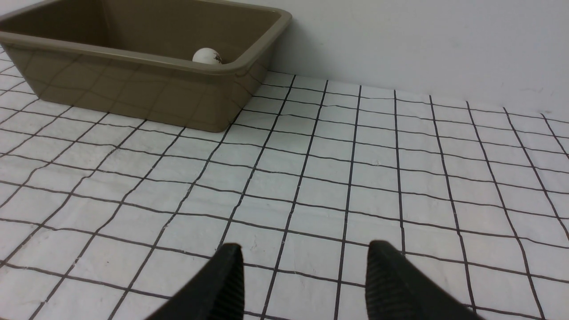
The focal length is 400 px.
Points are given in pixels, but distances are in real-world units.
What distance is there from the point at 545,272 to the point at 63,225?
1.261 ft

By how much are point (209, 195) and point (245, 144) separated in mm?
92

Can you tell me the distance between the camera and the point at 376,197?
378 millimetres

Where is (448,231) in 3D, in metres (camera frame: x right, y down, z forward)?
(0.133, 0.055, 0.347)

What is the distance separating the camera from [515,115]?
533 millimetres

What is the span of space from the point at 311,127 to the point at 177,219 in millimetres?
204

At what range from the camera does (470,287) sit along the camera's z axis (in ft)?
0.987

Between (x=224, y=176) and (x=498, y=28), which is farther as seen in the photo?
(x=498, y=28)

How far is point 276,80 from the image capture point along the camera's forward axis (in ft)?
1.893

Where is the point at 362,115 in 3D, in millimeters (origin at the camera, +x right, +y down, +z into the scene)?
(88, -66, 508)

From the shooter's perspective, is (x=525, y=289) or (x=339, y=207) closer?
(x=525, y=289)

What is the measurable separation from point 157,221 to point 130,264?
46 mm

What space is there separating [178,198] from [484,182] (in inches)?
11.79

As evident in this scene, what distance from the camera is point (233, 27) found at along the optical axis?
56.1cm

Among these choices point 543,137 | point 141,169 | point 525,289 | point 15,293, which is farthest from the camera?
point 543,137

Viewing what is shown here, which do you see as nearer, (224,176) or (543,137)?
(224,176)

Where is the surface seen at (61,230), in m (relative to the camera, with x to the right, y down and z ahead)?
(-0.184, 0.050, 0.321)

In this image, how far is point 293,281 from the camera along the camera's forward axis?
29.4 centimetres

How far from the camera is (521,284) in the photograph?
306mm

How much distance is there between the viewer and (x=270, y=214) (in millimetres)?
350

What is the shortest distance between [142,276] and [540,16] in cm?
51.3

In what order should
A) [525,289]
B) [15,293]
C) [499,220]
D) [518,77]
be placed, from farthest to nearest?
1. [518,77]
2. [499,220]
3. [525,289]
4. [15,293]

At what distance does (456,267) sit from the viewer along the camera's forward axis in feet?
1.035
